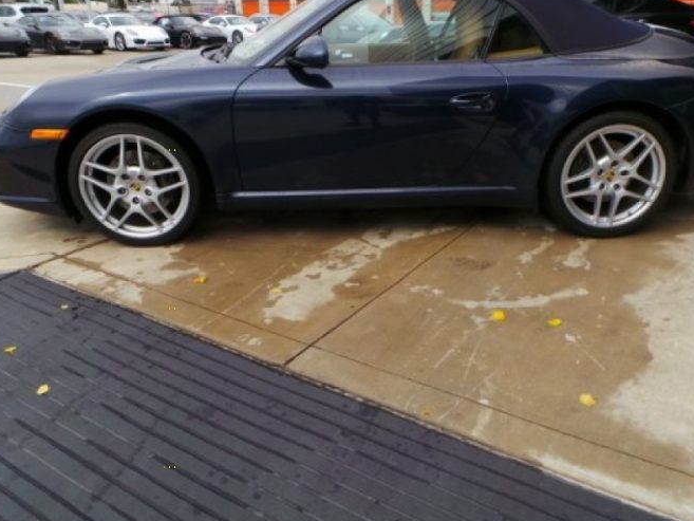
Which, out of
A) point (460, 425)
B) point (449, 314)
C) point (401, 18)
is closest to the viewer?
point (460, 425)

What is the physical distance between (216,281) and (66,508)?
145 cm

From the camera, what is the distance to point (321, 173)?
3.27m

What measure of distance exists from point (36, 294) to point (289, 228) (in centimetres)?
142

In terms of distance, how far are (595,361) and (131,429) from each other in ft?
5.67

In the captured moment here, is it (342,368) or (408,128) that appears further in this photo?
(408,128)

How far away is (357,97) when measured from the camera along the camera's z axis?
311 centimetres

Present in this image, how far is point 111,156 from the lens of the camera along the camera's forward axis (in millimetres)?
3366

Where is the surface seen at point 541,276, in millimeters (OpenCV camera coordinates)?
(988, 81, 3005)

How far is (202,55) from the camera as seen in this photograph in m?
3.78

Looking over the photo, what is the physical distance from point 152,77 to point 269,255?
3.74ft

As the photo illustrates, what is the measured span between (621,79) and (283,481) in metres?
2.63

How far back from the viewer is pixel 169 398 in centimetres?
223

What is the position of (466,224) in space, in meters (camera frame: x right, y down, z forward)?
(0.74, -0.22, 3.69)

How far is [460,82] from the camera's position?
311 centimetres

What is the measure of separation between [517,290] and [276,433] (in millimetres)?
1435

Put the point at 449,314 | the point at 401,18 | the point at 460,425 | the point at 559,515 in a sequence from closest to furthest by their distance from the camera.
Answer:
the point at 559,515 < the point at 460,425 < the point at 449,314 < the point at 401,18

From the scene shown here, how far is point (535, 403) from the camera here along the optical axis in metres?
2.10

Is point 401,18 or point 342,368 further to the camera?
point 401,18

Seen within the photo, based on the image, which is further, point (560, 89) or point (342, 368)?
point (560, 89)

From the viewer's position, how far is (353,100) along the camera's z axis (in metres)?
3.11

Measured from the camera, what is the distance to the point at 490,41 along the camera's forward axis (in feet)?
10.4

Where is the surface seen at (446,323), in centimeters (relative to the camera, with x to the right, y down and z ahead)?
(44, 28, 262)
